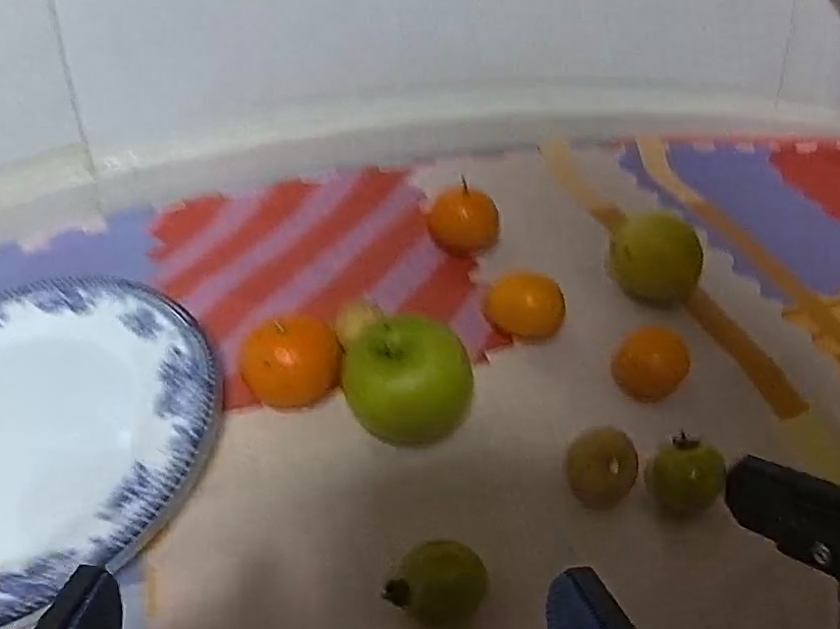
<question>Seen from the camera, does reaching the yellow-green fruit near 655,254 from its left put the hand between the green apple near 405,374 and the yellow-green fruit near 655,254?</question>
<answer>yes</answer>
<question>From the camera's viewpoint, on which side of the green apple is the yellow-green fruit near 655,254 not located: left or right?</question>
<answer>left</answer>
<question>Which side of the frame should the arm head for if it wants to touch the blue-rimmed white plate near 26,443: right or left?</question>
<answer>left</answer>
